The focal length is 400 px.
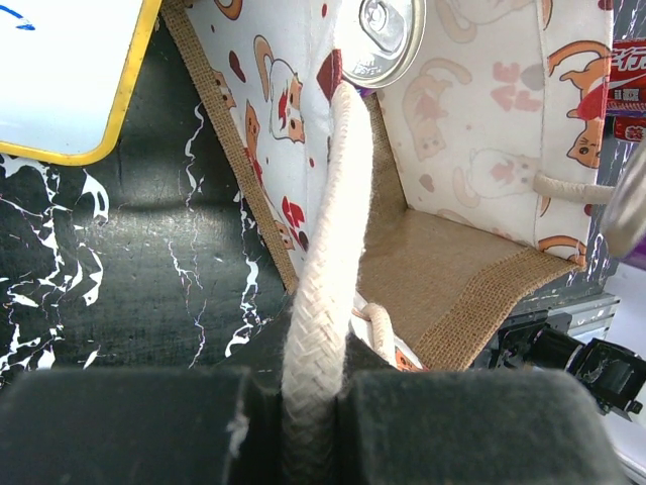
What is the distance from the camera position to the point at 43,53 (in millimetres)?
149

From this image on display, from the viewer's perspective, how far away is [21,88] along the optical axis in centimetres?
15.7

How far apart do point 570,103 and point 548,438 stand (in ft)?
0.762

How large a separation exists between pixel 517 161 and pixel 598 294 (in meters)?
0.630

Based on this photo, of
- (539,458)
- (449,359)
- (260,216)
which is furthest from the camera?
(260,216)

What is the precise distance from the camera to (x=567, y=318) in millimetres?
642

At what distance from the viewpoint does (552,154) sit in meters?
0.227

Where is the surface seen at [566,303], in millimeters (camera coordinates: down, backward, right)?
(96, -643, 412)

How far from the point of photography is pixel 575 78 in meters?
0.201

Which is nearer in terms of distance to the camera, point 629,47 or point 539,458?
point 539,458

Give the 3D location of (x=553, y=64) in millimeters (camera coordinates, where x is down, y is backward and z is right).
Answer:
(-94, -204, 125)

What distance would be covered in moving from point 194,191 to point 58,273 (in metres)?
0.090

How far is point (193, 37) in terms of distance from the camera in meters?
0.215

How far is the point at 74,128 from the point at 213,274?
129 millimetres

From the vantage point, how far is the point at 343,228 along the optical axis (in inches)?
2.71

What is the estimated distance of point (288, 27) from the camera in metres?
0.131

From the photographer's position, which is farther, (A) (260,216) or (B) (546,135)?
(A) (260,216)
